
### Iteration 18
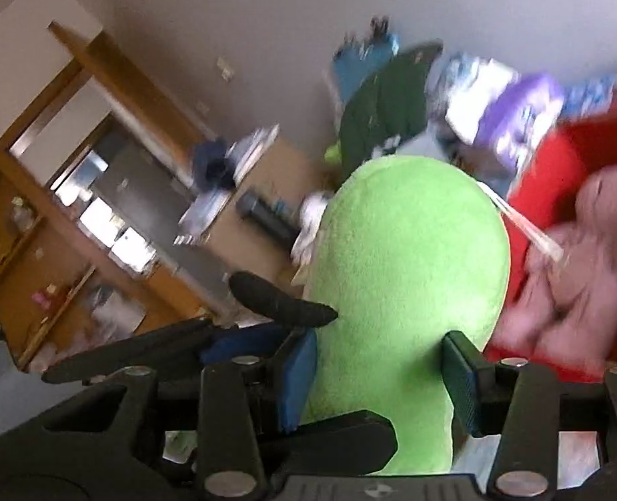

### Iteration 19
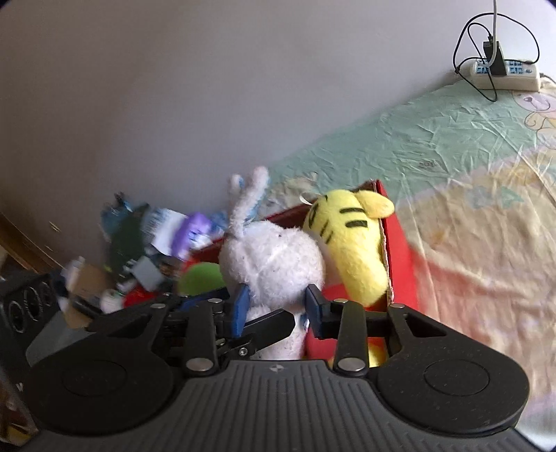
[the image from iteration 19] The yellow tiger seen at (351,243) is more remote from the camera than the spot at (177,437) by 0.4 ft.
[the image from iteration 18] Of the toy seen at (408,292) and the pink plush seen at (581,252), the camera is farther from the pink plush.
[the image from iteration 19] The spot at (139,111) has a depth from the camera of 1.9 ft.
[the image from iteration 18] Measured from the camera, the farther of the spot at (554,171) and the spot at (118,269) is the spot at (118,269).
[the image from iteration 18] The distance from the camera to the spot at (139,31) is 6.4 ft.
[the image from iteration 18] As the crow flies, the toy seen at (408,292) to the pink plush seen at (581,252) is 0.7 ft.
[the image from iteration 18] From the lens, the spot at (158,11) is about 5.4 ft away.
